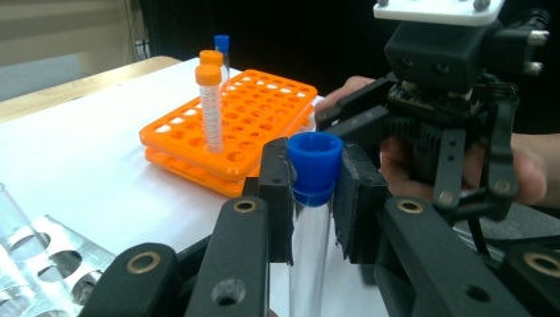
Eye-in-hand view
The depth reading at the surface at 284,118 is 13.7 inches.
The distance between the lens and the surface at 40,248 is 5.9 inches.
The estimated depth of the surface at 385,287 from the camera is 2.9 inches.
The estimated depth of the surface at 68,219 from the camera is 9.9 inches.
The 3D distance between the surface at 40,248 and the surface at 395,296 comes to 6.9 inches.
